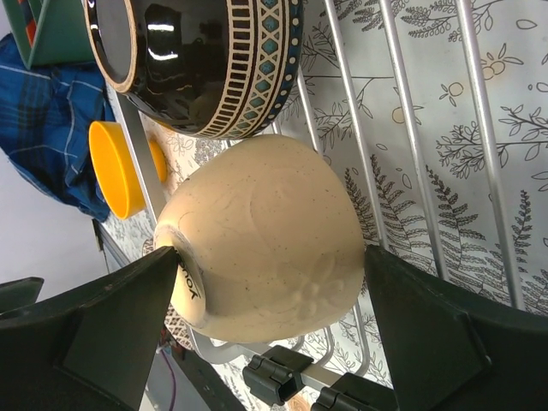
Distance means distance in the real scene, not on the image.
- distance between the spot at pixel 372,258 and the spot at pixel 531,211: 7 centimeters
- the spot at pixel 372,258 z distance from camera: 14 centimeters
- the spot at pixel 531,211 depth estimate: 14 centimeters
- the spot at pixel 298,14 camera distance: 13 centimeters
